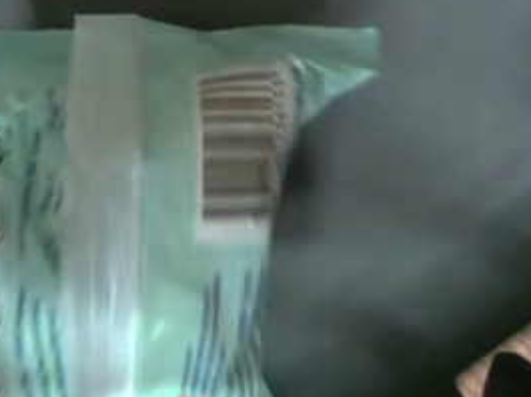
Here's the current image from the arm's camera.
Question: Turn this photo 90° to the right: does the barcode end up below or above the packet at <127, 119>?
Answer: below

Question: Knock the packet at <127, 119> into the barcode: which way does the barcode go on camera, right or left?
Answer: right

